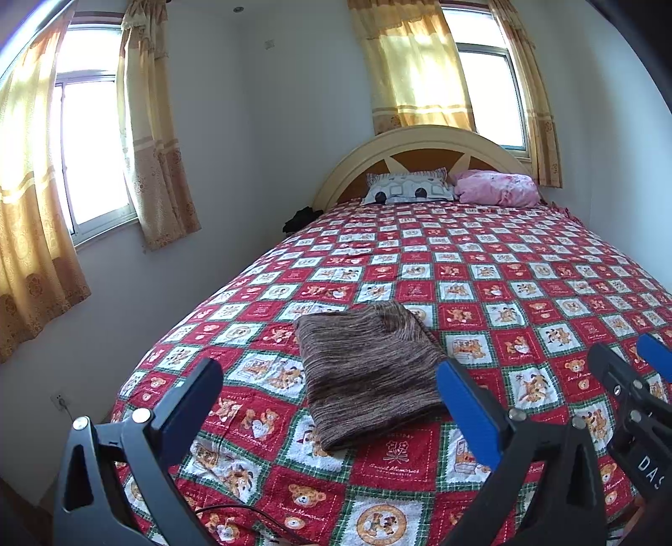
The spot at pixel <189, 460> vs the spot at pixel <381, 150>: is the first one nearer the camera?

Yes

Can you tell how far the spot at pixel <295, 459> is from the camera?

25.7 cm

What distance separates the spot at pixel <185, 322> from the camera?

64.2 cm

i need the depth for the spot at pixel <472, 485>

17.5 cm

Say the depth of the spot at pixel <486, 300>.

47.7 cm

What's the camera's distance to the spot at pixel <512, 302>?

44.4 cm

